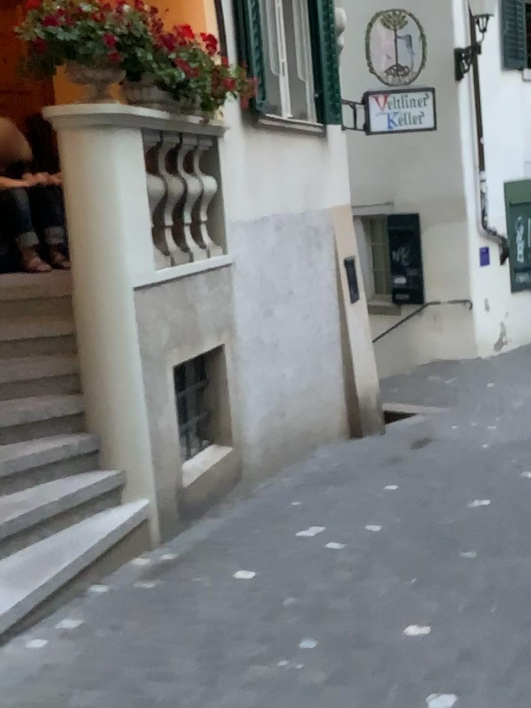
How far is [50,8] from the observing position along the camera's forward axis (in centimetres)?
472

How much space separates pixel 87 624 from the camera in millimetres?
4013

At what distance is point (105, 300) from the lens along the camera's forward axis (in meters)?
4.92

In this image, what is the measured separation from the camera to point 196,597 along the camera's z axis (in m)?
4.28

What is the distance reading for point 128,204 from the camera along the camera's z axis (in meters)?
4.89

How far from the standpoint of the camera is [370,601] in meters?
4.18

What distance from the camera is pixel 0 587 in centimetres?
406

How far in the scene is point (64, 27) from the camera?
15.3 ft

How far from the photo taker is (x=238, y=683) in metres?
3.36
